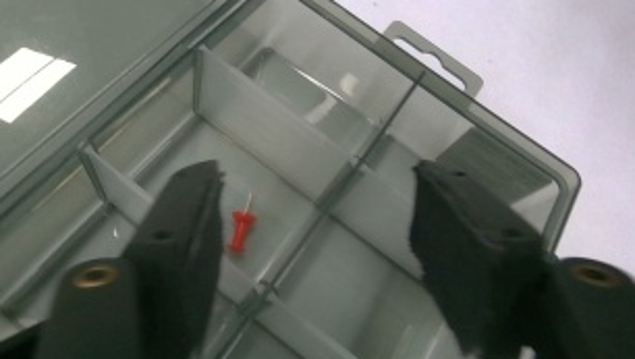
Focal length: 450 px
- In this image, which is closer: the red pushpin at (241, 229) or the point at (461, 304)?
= point at (461, 304)
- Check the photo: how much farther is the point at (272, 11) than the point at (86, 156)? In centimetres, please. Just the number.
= 5.6
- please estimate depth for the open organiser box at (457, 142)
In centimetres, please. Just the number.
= 17.7
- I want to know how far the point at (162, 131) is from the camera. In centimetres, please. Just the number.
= 16.7
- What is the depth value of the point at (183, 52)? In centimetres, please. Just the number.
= 13.7
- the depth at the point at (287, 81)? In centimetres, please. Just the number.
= 19.3
